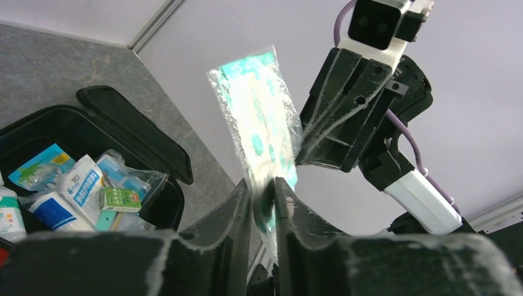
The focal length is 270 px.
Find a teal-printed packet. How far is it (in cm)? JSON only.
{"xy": [39, 174], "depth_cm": 36.9}
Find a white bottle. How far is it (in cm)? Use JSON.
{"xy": [13, 234], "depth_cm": 28.9}
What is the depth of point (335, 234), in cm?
7.2
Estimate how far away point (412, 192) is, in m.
0.395
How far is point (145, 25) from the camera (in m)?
0.813
